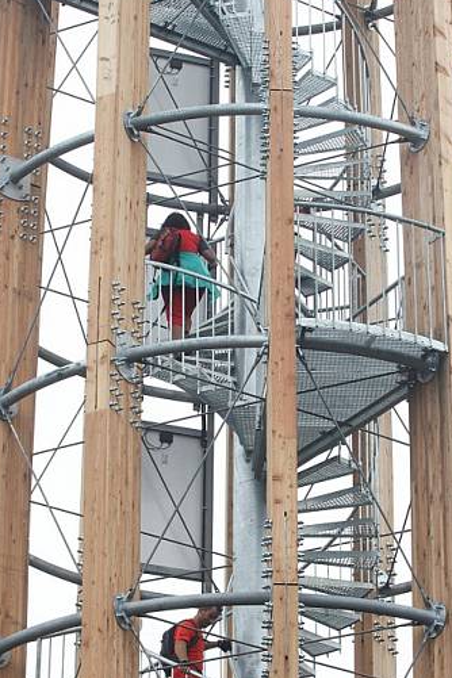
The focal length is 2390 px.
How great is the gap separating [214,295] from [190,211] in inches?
194

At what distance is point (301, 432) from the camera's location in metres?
25.4

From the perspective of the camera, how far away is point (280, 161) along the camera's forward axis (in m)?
22.7

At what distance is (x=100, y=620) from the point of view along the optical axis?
22.4 metres

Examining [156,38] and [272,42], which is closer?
[272,42]

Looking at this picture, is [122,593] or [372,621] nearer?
[122,593]

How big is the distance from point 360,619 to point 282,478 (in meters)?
6.11

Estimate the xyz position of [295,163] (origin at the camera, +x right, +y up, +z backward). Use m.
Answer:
(0.75, 1.89, -25.72)

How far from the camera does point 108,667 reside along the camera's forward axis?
22298mm

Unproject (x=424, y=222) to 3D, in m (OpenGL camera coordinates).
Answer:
(2.00, 1.17, -24.18)

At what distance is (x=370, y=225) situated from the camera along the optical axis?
27606mm

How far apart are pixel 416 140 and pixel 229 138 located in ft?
25.4

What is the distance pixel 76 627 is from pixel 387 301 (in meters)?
8.19

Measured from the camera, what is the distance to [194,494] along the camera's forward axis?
28.2 m

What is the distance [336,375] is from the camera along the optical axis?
2407 cm

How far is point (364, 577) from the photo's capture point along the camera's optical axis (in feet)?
96.3

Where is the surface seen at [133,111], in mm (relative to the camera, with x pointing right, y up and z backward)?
(-919, 2254, -23824)

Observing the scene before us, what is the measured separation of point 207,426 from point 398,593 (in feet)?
10.1

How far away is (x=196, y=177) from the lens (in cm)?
3061

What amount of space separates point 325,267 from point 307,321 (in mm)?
4471

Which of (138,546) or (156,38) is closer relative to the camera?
(138,546)
